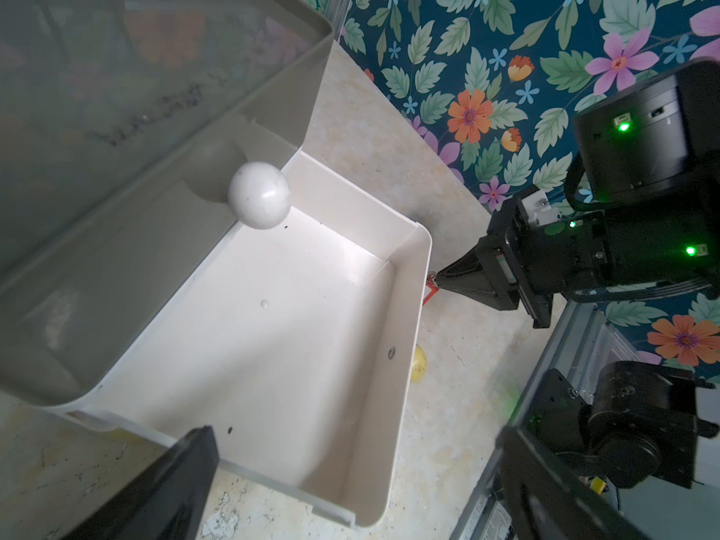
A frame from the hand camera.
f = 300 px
The point at x=361, y=65 sits 687 mm from the camera.
The point at x=92, y=176 and the point at x=466, y=86 are 635 mm apart.
Measured from the camera, the closer of the point at x=158, y=371 and the point at x=92, y=176 is the point at x=92, y=176.
The distance between the lens and the point at x=134, y=264 is 104 mm.
Of the point at x=479, y=503 and the point at x=466, y=86, the one in front from the camera's view is the point at x=479, y=503.
From the viewpoint of this photo, the point at x=246, y=184 is 131 mm away.
Going straight from the point at x=158, y=371 to the point at x=479, y=503 covers 312 mm.
